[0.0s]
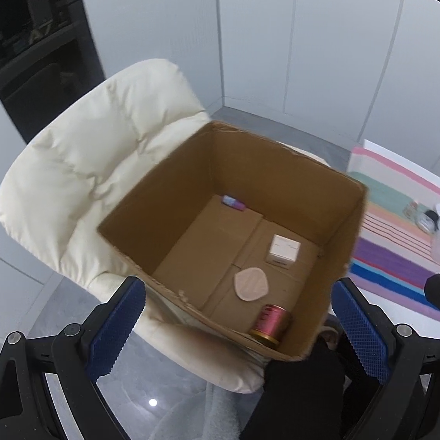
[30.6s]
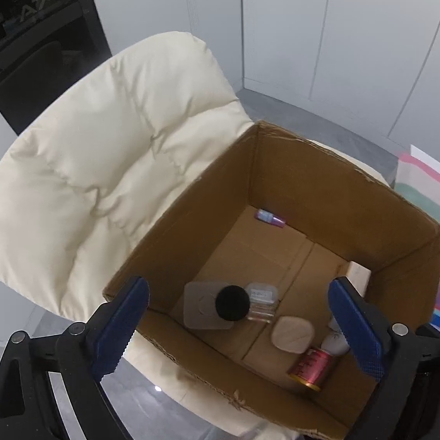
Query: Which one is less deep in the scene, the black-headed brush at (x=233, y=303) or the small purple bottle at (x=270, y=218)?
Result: The black-headed brush
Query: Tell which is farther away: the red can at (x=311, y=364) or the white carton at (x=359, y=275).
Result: The white carton
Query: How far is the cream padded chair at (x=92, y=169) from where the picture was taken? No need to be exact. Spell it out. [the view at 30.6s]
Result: Thirty centimetres
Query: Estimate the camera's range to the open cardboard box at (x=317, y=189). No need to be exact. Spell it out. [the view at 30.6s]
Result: Thirty-three centimetres
